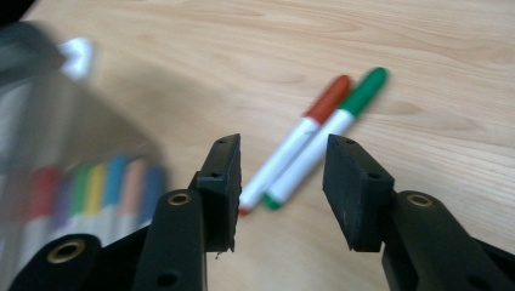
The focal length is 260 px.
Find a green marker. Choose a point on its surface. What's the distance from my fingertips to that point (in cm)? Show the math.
Where the fingertips would meet: at (277, 160), depth ≈ 11.2 cm
Green marker: at (360, 97), depth ≈ 19.3 cm
Ahead = object depth - fingertip depth = 19.3 - 11.2 = 8.1 cm
Right of the fingertips ≈ 6.7 cm
Down from the fingertips ≈ -4.1 cm
Straight-line distance = √(ahead² + right² + down²) = √(8.1² + 6.7² + (-4.1)²) = 11.3 cm
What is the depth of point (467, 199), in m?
0.164
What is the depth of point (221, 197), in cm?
7.4
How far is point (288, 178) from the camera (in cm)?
18.8
